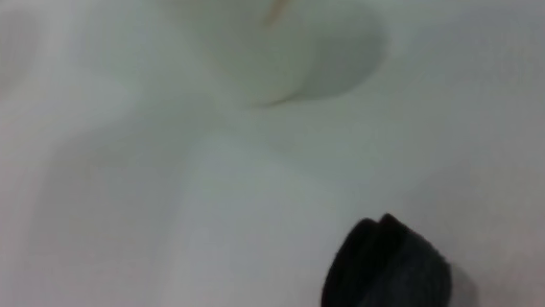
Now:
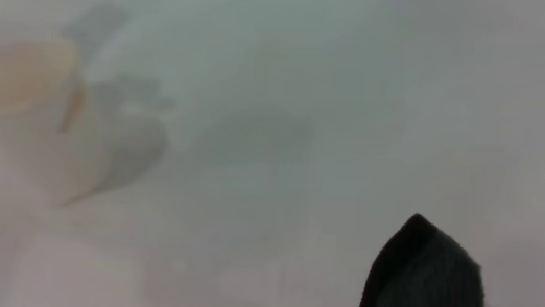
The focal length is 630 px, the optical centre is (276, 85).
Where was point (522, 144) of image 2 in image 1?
out of view
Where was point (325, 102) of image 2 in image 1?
out of view
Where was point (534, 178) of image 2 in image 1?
out of view
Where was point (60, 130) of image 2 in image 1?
[256, 22]
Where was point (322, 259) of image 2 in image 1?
out of view
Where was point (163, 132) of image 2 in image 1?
[373, 24]
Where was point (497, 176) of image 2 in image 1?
out of view
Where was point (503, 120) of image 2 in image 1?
out of view
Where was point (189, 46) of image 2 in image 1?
out of view
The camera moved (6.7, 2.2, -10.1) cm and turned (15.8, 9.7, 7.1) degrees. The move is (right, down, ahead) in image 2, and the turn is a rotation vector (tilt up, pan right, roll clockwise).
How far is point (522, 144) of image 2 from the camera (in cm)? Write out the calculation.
Same point in image 1: out of view, so can't triangulate
Depth by eye ~ 32.2 cm
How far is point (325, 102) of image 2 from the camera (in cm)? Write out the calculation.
Same point in image 1: out of view, so can't triangulate
Depth by eye ~ 38.2 cm
